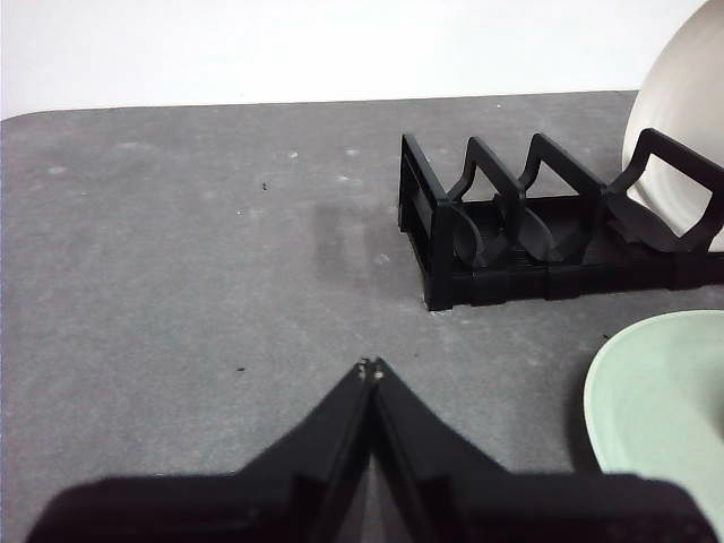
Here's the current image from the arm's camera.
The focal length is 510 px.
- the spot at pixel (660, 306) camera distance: 33.9 cm
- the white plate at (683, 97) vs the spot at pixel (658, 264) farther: the white plate at (683, 97)
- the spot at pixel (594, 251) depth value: 38.1 cm
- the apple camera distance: can't see any apple
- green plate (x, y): (657, 396)
